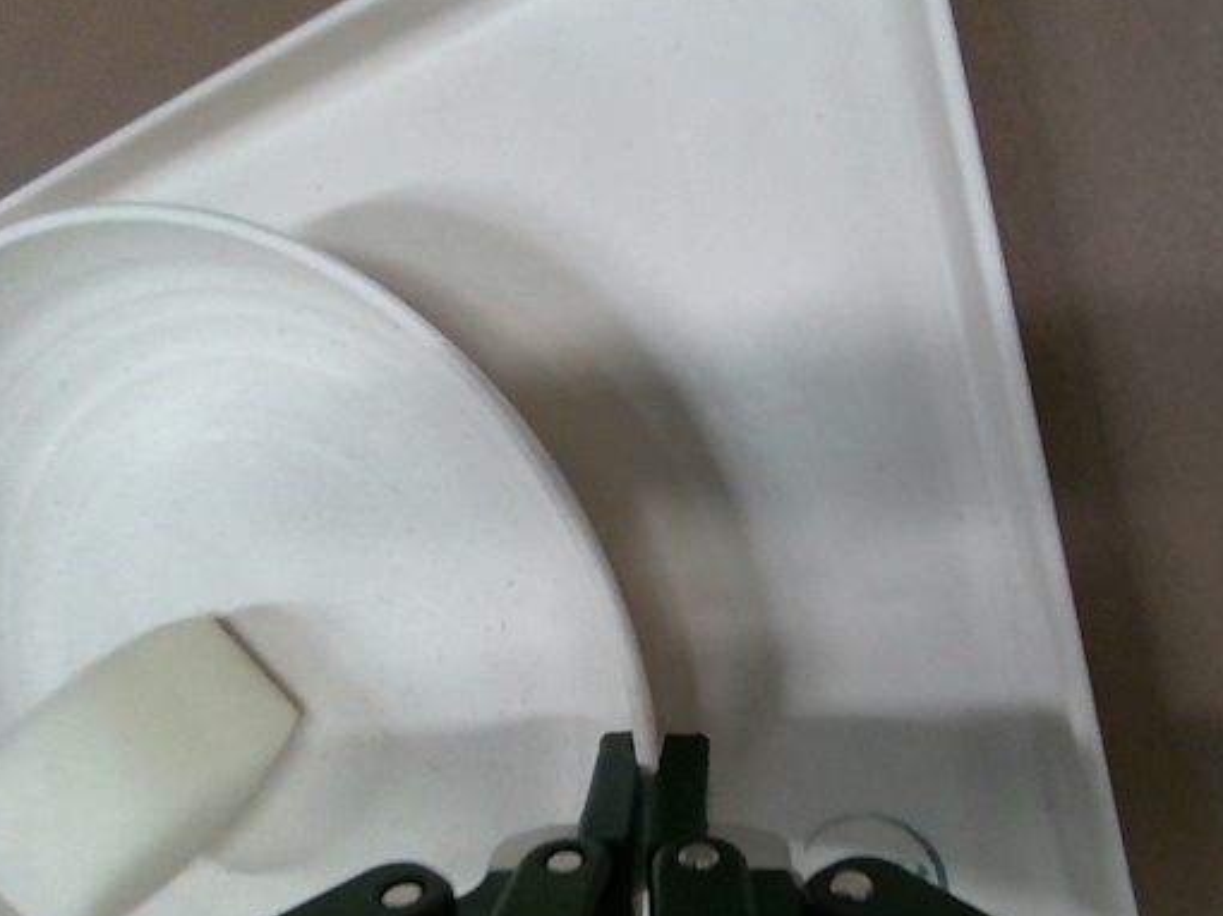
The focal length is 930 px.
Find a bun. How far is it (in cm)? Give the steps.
Location: (123, 770)
Edges: (53, 696), (199, 855)
Apparent size = sqrt((199 - 53)^2 + (855 - 696)^2) = 216 px
Actual size: about 4.1 cm
Depth = focal length * actual size / apparent size = 930 * 4.1 / 216 = 17.7 cm
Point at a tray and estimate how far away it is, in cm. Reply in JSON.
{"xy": [854, 348], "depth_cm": 14.6}
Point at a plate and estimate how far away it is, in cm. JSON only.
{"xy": [255, 468], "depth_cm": 18.5}
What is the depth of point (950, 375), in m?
0.14
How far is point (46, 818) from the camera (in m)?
0.16
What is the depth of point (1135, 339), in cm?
12.9
